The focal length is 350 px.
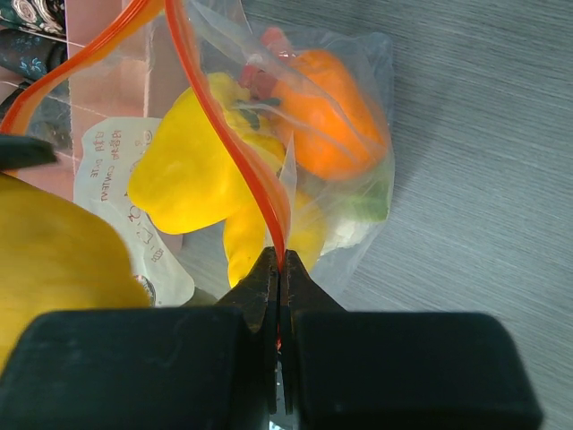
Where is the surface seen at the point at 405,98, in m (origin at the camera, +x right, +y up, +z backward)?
(0.100, 0.099, -0.297)

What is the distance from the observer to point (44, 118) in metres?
0.386

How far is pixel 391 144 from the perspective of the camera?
1.003 feet

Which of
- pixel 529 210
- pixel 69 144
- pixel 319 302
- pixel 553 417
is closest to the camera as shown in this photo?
pixel 319 302

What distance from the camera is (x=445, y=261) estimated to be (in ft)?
1.070

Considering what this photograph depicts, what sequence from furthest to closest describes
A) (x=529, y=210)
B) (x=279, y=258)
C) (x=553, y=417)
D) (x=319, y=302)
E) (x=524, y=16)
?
(x=553, y=417) > (x=529, y=210) > (x=524, y=16) > (x=279, y=258) > (x=319, y=302)

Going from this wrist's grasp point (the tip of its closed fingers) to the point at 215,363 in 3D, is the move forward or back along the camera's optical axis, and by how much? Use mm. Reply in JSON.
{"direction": "back", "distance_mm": 116}

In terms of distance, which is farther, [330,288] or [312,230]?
[330,288]

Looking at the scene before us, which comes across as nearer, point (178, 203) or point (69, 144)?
point (178, 203)

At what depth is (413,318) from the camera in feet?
0.114

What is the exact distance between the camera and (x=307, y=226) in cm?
21.5

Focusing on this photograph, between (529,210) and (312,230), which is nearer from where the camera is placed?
(312,230)

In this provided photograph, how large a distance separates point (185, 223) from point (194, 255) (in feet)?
0.860

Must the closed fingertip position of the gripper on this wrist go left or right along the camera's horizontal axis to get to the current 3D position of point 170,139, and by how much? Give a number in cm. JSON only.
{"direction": "left", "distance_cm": 6.2}

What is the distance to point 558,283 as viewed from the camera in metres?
0.294

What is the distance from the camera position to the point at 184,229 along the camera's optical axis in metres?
0.203

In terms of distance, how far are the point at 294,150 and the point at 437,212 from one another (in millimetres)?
174

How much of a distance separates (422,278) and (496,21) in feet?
0.729

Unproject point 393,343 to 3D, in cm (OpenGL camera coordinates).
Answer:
(1.0, -1.2, -3.3)

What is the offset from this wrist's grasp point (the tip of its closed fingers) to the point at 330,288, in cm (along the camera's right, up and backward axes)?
(5.0, -6.3, -23.3)

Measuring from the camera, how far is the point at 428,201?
0.316 meters

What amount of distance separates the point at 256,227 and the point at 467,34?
0.726 ft

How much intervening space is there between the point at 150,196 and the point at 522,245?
296mm

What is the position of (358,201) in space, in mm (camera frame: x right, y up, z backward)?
(48, 9, -237)

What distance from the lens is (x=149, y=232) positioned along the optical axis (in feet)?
0.737

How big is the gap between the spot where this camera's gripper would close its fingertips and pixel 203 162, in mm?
75

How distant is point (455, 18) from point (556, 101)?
0.320 ft
